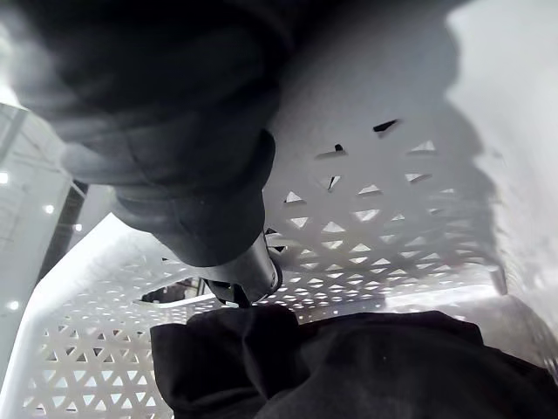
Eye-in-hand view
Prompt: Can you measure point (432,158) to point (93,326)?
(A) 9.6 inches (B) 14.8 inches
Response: (A) 9.6 inches

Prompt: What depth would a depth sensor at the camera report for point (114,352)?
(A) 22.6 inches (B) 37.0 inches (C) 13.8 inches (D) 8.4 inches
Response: (D) 8.4 inches

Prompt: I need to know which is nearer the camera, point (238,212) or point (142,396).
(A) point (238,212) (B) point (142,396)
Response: (A) point (238,212)

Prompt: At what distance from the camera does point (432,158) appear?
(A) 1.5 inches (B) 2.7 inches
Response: (B) 2.7 inches

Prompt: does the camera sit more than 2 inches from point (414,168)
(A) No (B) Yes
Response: (B) Yes

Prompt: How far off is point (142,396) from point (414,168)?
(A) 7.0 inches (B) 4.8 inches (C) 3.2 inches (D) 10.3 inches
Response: (D) 10.3 inches

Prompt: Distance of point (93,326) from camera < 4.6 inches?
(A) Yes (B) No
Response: (B) No

